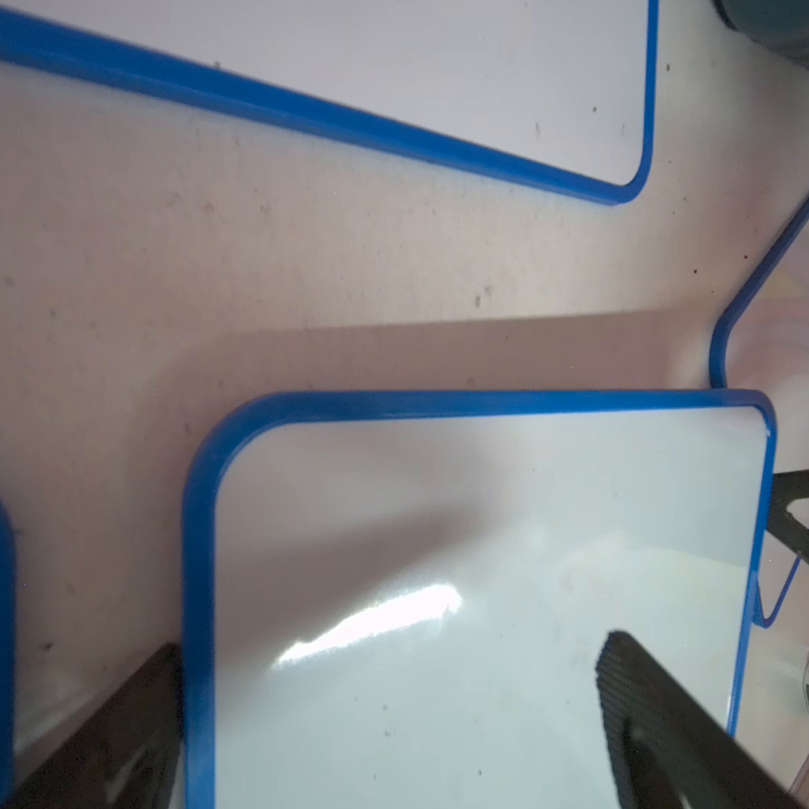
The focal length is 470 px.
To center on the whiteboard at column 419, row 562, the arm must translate right.
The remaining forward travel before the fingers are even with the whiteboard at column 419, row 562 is 0.03 m.
